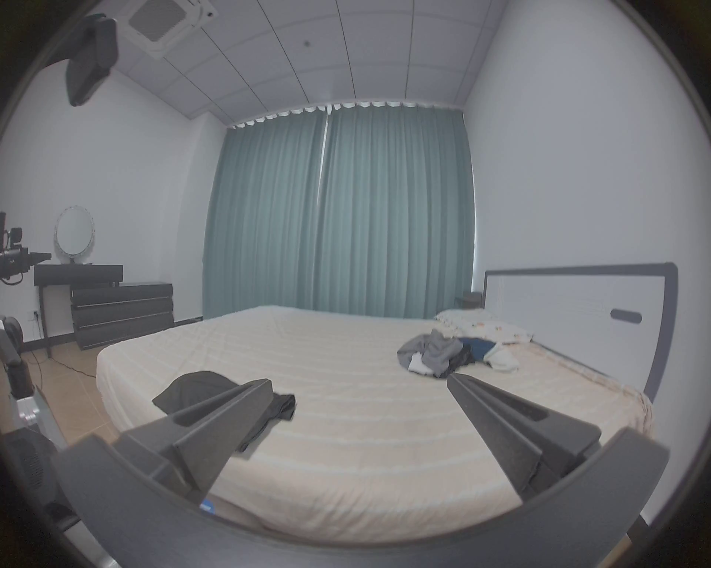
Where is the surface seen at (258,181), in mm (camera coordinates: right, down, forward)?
(-1197, -1273, 2048)

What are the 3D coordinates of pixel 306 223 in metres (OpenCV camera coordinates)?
(-0.531, -0.663, 1.996)

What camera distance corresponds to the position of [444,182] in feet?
5.834

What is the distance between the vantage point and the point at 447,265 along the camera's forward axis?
6.040ft

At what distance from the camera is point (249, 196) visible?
207.1 centimetres

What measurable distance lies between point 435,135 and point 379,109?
757mm

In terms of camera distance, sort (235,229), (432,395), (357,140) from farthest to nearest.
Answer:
(235,229) → (357,140) → (432,395)

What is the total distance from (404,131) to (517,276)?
1.930m

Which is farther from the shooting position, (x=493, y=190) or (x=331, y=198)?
(x=331, y=198)

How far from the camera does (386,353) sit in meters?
0.837

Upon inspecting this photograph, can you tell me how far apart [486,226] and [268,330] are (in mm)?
1948

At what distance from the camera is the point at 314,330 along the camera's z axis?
1118mm

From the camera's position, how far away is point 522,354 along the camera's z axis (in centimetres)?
73.8

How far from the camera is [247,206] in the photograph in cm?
207.9

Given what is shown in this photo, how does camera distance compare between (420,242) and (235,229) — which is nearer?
(420,242)

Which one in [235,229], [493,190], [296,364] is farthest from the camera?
[235,229]

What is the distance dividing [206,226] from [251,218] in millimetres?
794

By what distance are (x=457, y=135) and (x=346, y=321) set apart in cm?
237.9

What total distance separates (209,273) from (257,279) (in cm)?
80.8

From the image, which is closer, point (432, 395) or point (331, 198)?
point (432, 395)

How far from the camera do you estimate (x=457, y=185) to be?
1763 millimetres

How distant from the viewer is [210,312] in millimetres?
2221

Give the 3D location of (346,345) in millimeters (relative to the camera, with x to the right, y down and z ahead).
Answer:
(-44, 295, 912)
